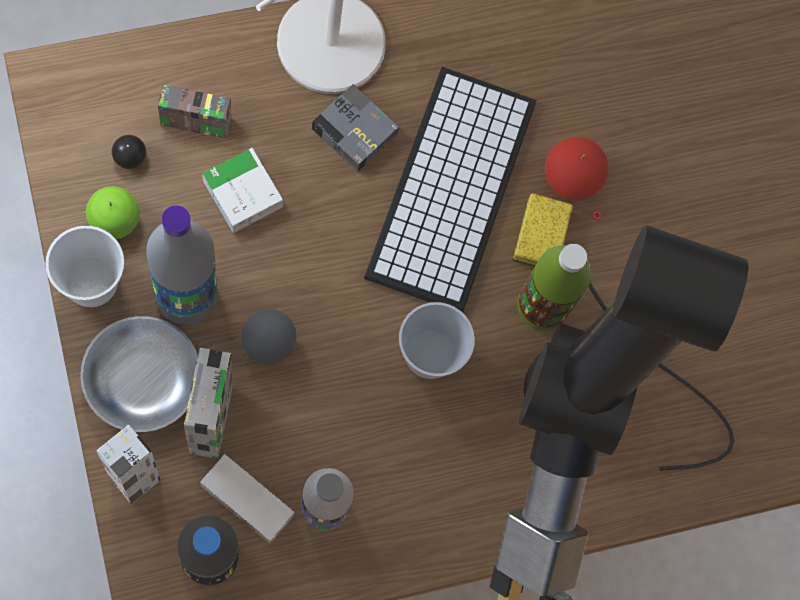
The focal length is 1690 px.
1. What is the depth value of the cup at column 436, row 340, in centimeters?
208
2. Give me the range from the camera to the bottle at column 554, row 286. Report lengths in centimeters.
195
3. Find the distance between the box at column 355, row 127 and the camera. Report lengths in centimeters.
212
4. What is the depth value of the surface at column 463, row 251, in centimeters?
210
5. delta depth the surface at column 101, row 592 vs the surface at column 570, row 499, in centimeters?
95
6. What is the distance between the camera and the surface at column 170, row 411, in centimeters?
202
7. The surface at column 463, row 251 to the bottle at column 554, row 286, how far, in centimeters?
19
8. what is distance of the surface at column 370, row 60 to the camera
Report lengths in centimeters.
216
